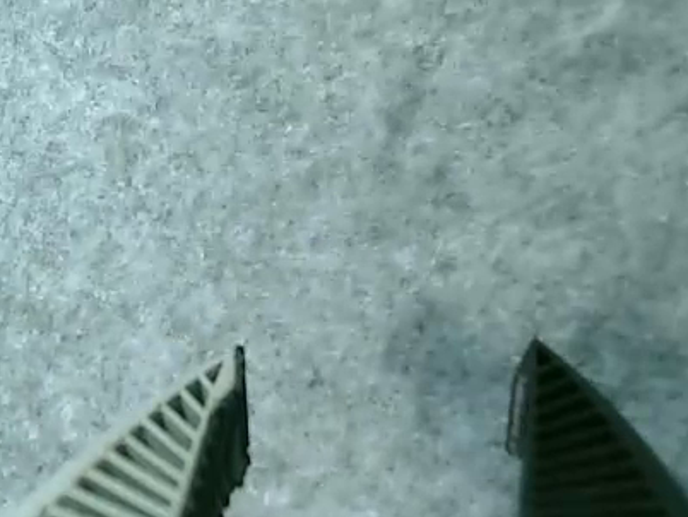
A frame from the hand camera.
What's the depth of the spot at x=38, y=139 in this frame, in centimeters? 18.9
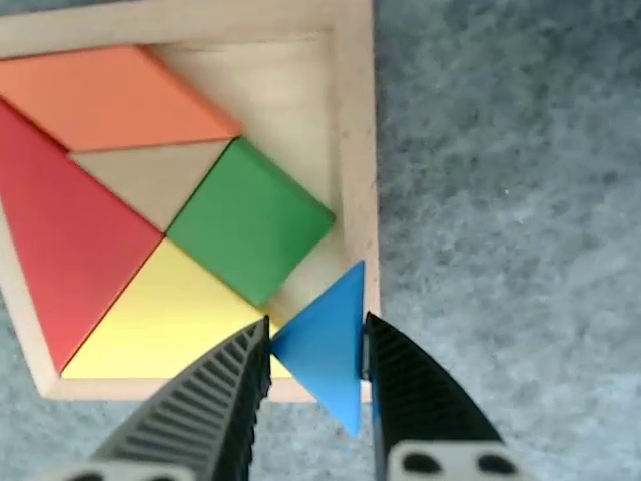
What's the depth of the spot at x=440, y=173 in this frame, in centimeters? 12.9
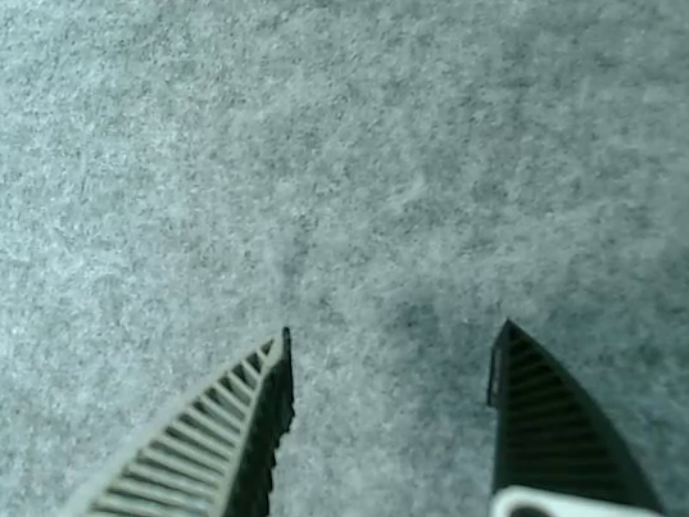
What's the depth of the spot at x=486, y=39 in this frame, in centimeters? 15.0
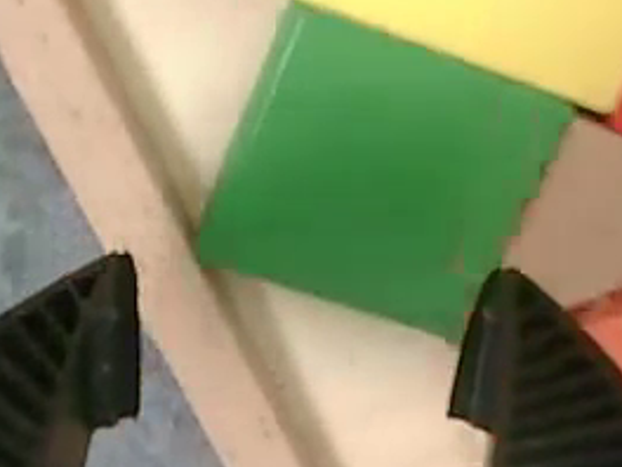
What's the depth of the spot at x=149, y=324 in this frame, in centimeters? 14.3
